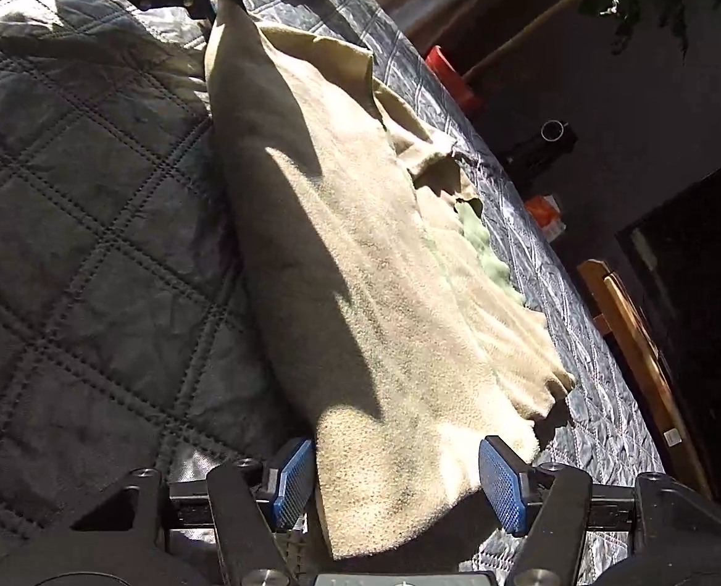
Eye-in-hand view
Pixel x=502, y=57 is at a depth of 44 in.
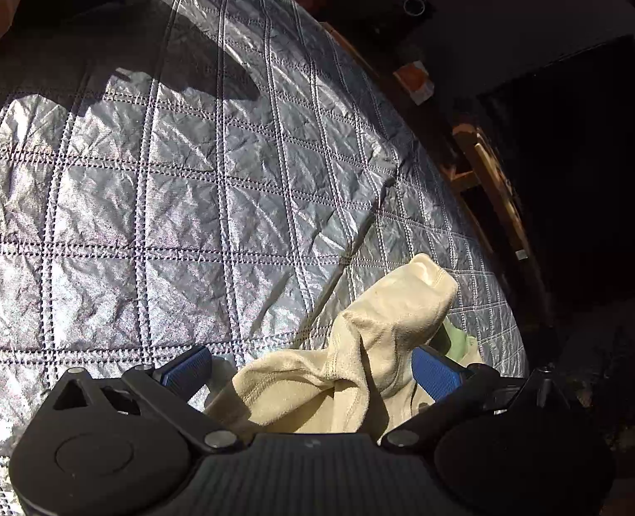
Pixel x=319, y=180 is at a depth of 10 in.
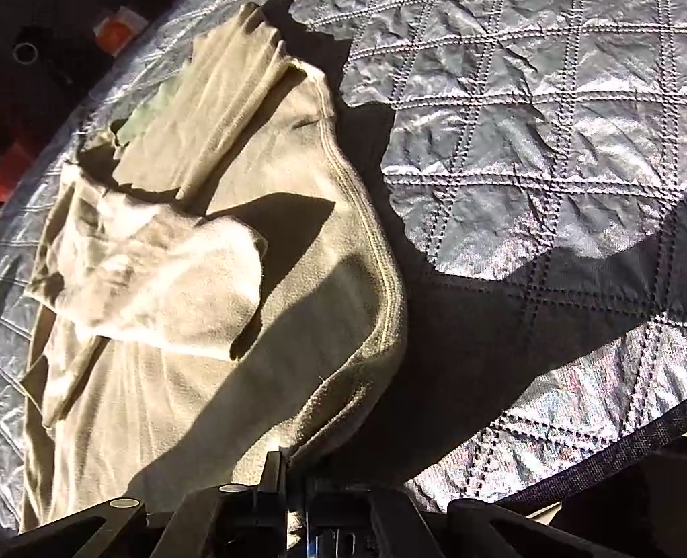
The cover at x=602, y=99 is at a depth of 8 in.
